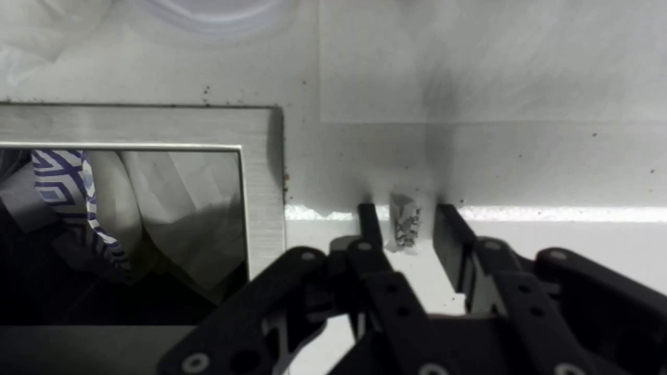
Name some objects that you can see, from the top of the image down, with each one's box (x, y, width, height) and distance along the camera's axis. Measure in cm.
1. white crumpled paper: [0, 0, 112, 85]; 11.5 cm
2. white paper sheet: [320, 0, 347, 123]; 14.9 cm
3. small crumpled wrapper: [386, 194, 35, 59]; 17.4 cm

